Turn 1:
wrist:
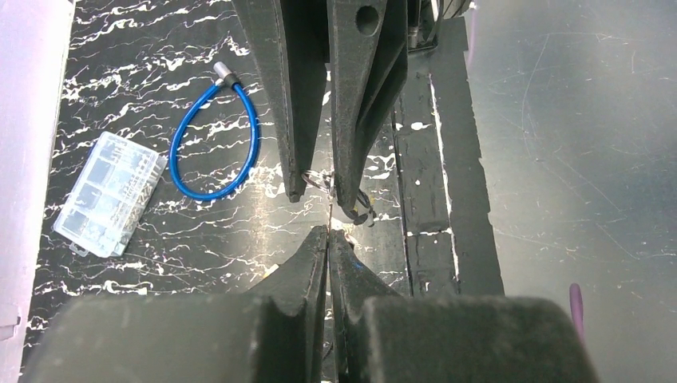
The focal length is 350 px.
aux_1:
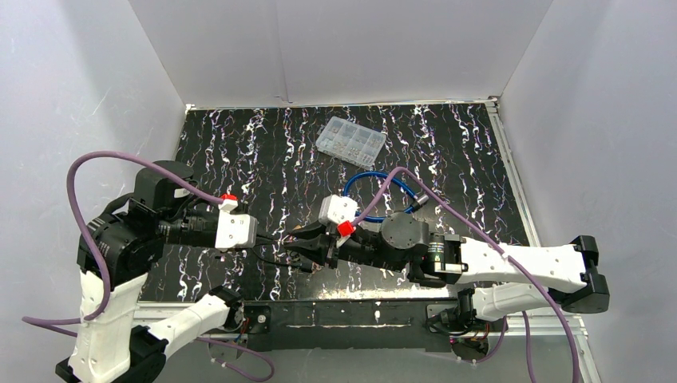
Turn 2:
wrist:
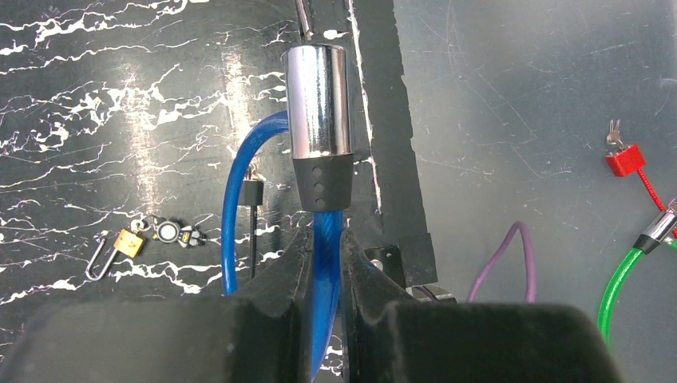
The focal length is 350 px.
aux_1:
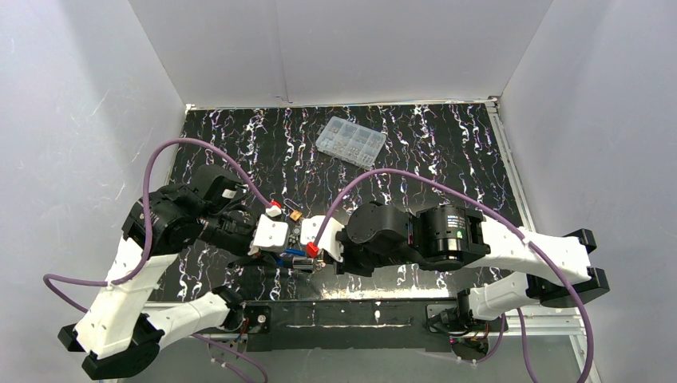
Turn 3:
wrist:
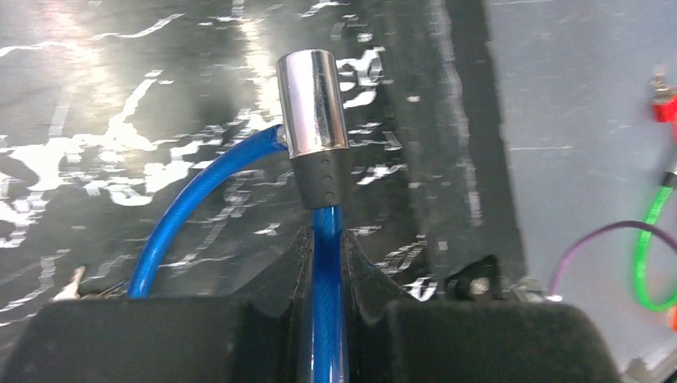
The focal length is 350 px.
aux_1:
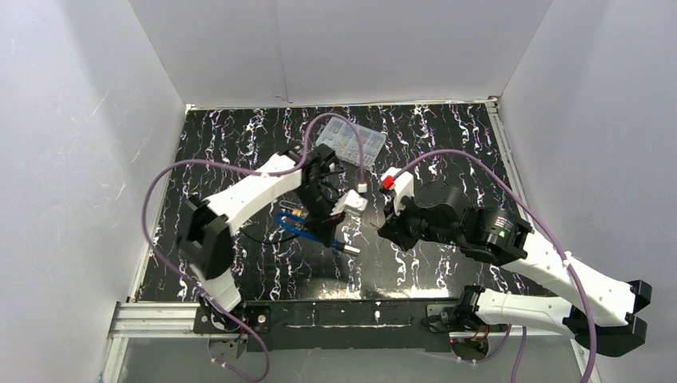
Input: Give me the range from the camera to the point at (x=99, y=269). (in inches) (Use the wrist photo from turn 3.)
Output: 9.1 inches
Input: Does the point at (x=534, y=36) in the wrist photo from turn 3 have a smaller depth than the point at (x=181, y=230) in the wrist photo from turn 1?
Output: yes
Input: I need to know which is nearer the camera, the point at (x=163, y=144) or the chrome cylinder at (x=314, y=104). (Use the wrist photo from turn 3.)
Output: the chrome cylinder at (x=314, y=104)
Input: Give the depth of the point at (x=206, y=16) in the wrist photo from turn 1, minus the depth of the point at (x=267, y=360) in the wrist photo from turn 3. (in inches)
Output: 25.6 inches
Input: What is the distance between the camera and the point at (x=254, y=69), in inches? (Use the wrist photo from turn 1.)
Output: 25.0 inches
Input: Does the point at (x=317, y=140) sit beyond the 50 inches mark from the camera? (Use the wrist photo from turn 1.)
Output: no
